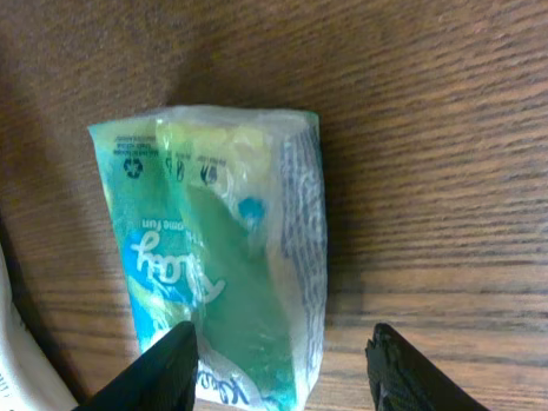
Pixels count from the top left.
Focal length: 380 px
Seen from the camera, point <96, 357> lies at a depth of 178 millimetres.
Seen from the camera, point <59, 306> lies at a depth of 177 millimetres.
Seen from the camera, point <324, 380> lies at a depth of 123 millimetres.
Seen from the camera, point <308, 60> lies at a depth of 91 millimetres.
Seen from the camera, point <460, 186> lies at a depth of 86 millimetres.
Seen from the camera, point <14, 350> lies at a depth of 155 millimetres.
